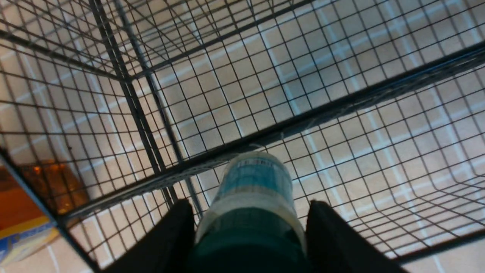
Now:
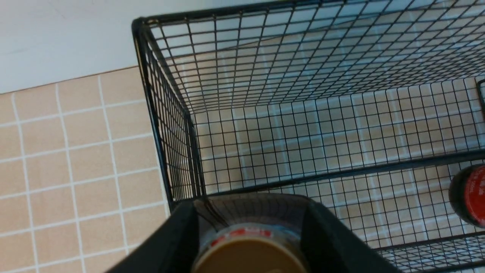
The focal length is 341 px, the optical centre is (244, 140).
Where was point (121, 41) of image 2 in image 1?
out of view
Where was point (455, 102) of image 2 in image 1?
out of view
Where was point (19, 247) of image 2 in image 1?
out of view
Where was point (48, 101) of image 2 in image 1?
out of view
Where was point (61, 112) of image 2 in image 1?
out of view
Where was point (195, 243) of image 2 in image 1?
on the gripper
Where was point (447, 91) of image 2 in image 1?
out of view
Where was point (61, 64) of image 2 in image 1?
out of view
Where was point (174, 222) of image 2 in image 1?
on the gripper
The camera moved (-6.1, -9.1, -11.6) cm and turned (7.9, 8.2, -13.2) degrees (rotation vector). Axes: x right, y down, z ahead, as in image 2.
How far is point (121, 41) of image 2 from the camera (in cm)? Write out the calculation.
Same point in image 1: out of view, so can't triangulate
Estimated depth ≈ 34.4 cm
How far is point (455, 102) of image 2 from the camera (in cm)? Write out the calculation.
Same point in image 1: out of view, so can't triangulate
Estimated depth ≈ 42.1 cm
